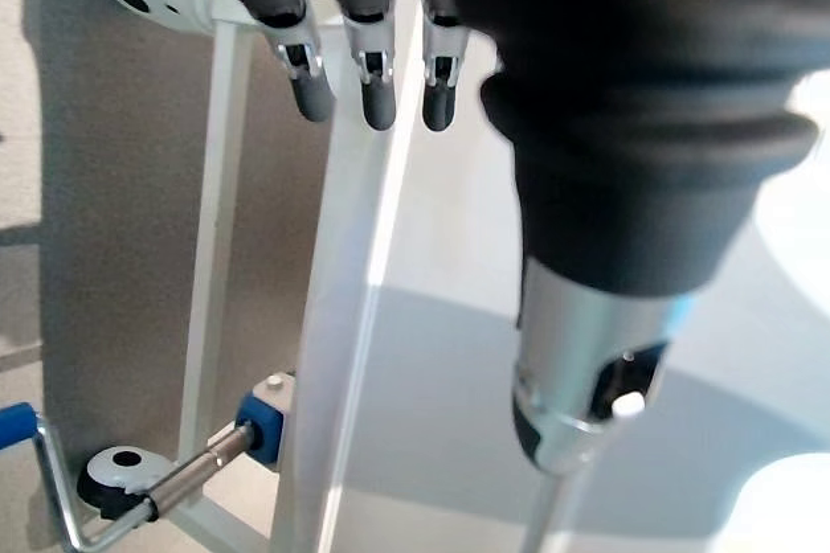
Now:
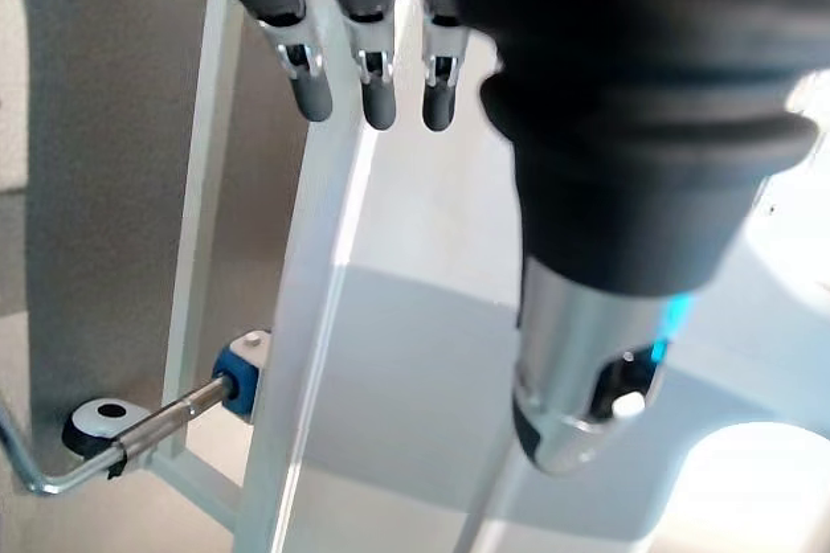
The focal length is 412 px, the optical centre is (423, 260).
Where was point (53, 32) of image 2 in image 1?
[64, 85]
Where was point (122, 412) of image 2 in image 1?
[137, 459]
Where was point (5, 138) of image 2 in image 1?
[19, 190]
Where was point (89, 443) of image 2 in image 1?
[106, 495]
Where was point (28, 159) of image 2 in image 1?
[42, 210]
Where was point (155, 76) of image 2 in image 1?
[164, 121]
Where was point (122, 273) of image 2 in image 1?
[135, 317]
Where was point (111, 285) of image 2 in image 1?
[125, 330]
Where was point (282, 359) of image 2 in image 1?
[306, 401]
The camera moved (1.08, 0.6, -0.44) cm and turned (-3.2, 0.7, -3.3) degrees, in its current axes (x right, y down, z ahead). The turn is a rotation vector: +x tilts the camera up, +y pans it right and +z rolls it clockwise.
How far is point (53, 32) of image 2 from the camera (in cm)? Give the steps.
Same point in image 1: (64, 85)
Lens distortion: small
With the camera's turn undone = (64, 85) rotated by (3.2, -0.7, 3.3) degrees = (57, 33)
Parallax in x = 57 - 53 = 4 px, too small to triangulate
Depth: about 41.2 cm
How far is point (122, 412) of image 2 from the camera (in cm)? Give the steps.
Same point in image 1: (137, 459)
Lens distortion: small
With the camera's turn undone = (137, 459) rotated by (3.2, -0.7, 3.3) degrees = (126, 416)
Parallax in x = 126 - 122 = 4 px, too small to triangulate
Depth: about 59.3 cm
